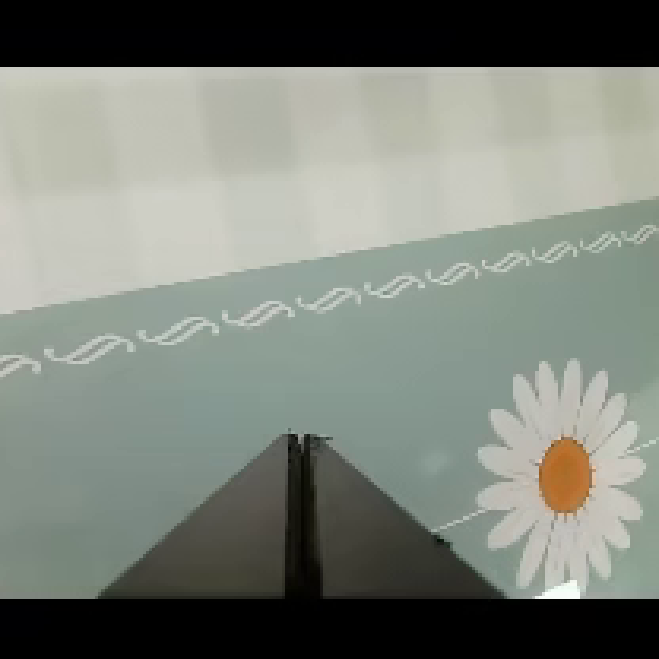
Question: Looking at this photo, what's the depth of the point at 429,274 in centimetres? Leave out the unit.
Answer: 35.9

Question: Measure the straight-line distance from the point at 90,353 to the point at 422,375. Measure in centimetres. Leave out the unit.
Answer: 15.1

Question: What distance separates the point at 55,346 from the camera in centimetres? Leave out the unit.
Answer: 27.3

